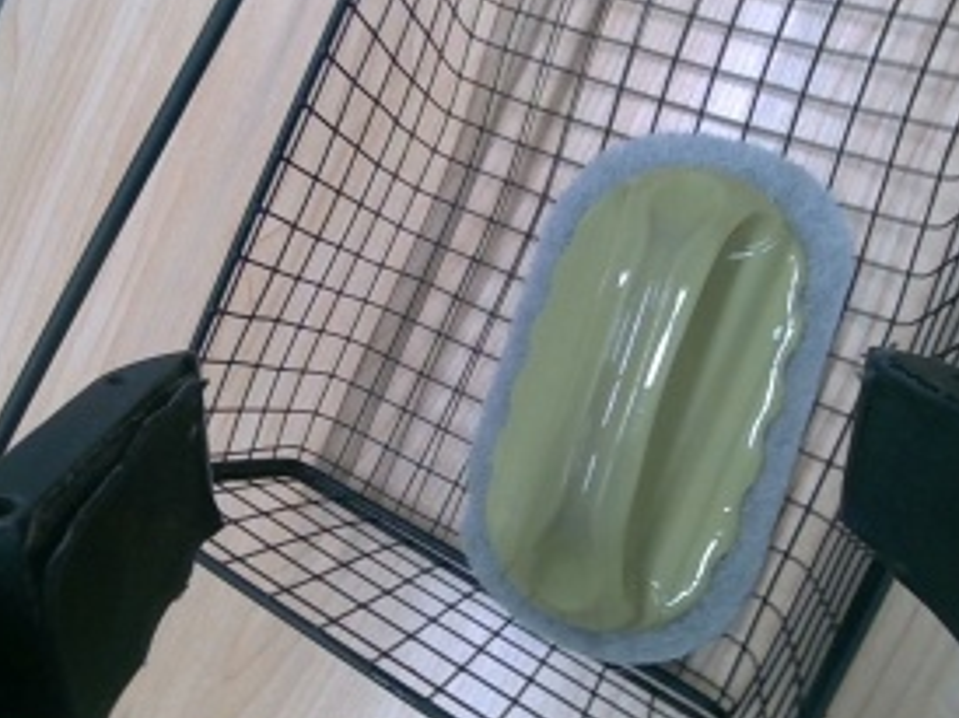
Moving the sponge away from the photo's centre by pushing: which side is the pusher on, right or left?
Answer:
left
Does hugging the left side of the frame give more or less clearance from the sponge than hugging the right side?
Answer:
more
